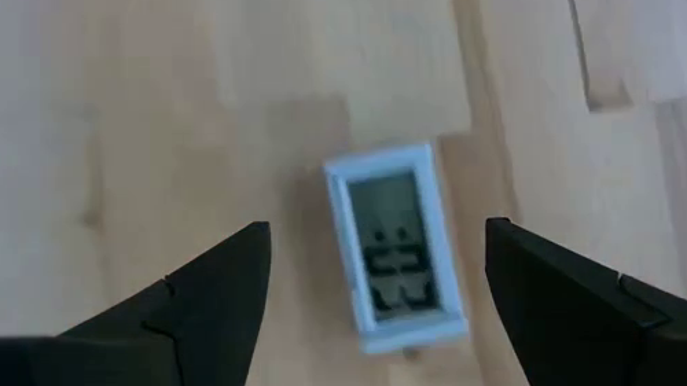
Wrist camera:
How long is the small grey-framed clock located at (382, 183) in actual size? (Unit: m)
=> 0.065 m
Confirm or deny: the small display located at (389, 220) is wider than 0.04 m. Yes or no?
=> No
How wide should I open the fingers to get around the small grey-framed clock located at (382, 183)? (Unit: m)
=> 0.036 m
